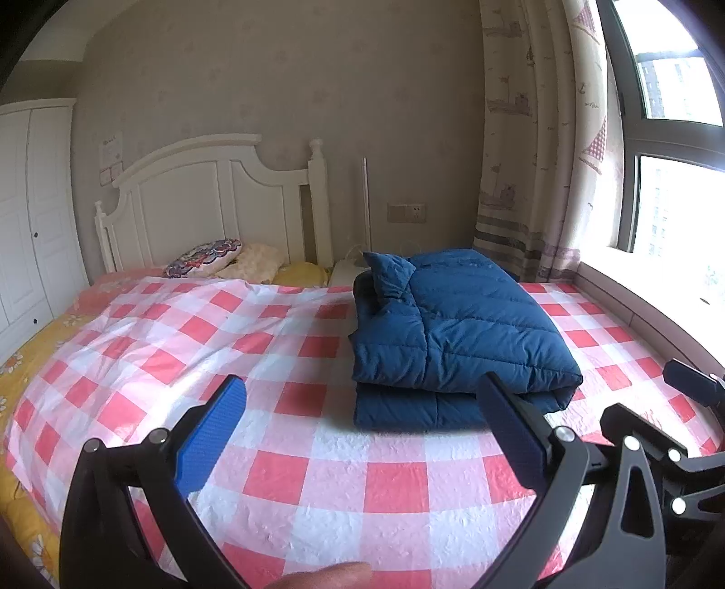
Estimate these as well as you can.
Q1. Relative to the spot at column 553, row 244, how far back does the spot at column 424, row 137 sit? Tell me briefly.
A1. 46.8 cm farther.

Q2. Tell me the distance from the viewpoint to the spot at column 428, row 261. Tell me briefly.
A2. About 42.2 cm from the camera.

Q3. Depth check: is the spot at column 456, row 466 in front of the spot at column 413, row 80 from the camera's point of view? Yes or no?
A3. Yes.

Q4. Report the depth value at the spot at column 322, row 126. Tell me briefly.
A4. Roughly 102.3 cm.

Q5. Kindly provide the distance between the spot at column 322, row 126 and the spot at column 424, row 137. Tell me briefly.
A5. My estimate is 44.2 cm.

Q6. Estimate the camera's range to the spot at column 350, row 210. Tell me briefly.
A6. I'd estimate 117.7 cm.

